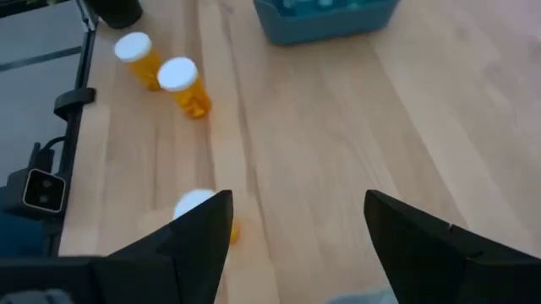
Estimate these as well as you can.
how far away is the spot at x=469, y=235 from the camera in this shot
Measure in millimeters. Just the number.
67
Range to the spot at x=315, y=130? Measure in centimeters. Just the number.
32.3
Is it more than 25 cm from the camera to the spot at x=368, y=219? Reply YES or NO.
NO
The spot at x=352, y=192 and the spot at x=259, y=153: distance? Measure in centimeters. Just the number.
11.3
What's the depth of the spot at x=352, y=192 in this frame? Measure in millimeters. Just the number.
284
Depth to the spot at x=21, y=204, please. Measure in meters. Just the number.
0.273
